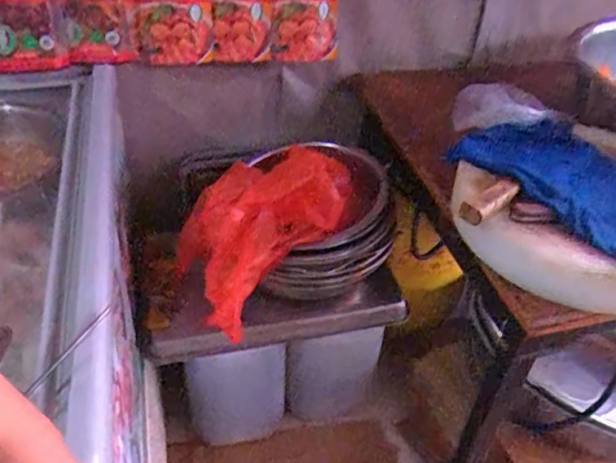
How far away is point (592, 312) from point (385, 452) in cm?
68.7

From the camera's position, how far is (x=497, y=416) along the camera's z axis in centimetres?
126.2

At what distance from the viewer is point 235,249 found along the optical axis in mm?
1197

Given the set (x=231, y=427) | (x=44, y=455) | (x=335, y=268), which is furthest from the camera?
(x=231, y=427)

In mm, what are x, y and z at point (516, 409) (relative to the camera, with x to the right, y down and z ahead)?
(447, 382, 1236)

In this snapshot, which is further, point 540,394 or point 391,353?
point 391,353

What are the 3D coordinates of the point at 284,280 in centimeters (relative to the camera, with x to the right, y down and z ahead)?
(-4.8, 10.1, 117.7)

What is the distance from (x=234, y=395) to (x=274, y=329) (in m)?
0.31

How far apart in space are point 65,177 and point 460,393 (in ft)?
3.10

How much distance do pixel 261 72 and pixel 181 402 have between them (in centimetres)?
83.2

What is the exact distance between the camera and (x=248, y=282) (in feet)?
3.86

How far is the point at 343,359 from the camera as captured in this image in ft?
4.34

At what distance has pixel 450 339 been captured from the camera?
1.31m

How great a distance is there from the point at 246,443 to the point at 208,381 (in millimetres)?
184

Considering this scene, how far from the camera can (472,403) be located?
50.61 inches

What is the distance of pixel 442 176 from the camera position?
112.3cm

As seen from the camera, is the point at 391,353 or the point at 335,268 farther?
the point at 391,353

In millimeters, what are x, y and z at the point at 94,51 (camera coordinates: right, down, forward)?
(-454, -383, 1227)

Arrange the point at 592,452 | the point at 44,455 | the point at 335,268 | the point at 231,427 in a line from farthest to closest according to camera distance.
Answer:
1. the point at 231,427
2. the point at 592,452
3. the point at 335,268
4. the point at 44,455

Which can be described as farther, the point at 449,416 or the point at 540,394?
the point at 449,416

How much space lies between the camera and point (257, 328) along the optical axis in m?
1.20

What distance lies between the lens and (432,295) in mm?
1560

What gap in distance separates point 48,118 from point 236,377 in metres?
0.74
